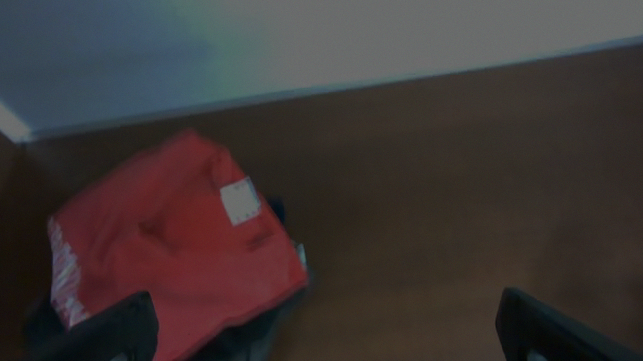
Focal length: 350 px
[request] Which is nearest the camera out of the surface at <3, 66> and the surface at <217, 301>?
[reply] the surface at <217, 301>
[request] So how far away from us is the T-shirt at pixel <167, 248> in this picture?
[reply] about 329 mm
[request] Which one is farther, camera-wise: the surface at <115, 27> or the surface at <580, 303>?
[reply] the surface at <115, 27>
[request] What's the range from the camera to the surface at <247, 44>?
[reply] about 611 mm
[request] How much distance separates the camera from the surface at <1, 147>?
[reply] about 659 mm
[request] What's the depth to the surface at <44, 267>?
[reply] about 532 mm
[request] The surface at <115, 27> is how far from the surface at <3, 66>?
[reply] about 209 mm
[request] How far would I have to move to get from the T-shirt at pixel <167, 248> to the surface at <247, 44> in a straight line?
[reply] about 412 mm
